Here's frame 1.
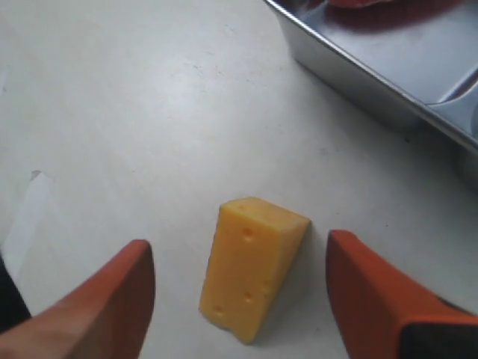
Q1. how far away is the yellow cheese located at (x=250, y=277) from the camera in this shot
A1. 0.160 meters.

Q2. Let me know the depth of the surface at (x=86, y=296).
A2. 0.083 meters.

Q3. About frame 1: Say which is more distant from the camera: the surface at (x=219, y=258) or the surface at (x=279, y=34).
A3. The surface at (x=279, y=34).

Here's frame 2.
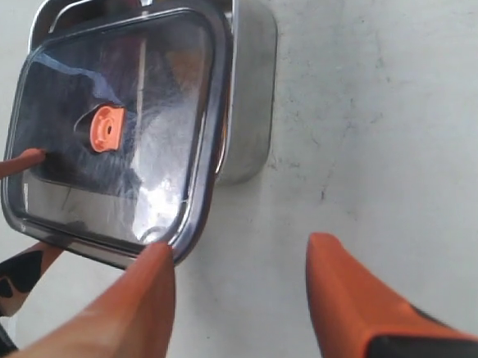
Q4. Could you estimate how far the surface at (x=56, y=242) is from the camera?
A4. 0.258 meters.

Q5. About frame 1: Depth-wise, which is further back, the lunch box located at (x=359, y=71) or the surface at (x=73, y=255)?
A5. The surface at (x=73, y=255).

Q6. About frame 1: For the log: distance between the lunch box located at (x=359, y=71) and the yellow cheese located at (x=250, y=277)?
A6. 0.100 meters.

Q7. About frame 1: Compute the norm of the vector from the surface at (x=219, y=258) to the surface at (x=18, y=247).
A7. 0.156 meters.

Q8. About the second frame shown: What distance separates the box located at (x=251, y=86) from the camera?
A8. 0.245 meters.

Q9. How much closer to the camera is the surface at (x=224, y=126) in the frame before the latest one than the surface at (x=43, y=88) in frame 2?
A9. 0.059 meters.

